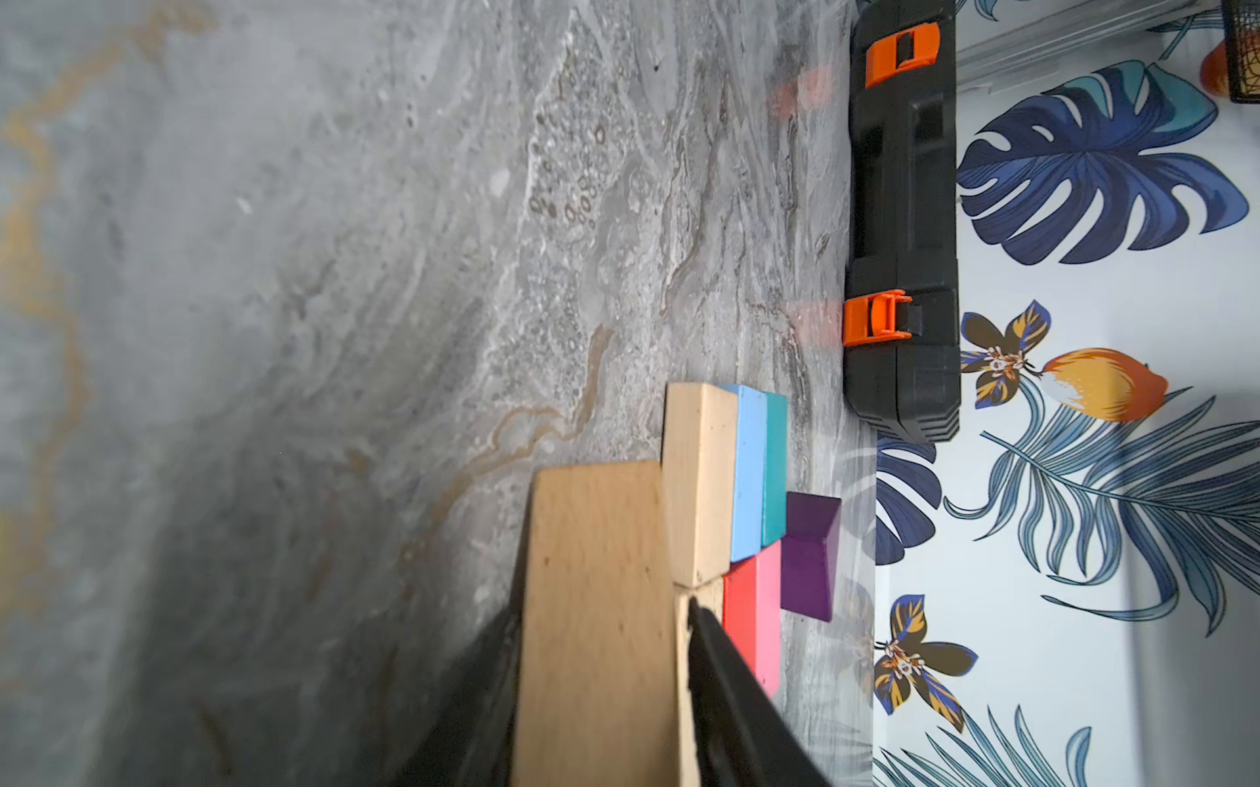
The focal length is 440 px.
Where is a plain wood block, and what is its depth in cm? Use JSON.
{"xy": [597, 700], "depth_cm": 8.1}
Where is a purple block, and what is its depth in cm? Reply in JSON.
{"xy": [807, 583], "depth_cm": 21.2}
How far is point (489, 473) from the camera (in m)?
0.09
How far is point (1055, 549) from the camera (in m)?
0.48
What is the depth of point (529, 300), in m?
0.10
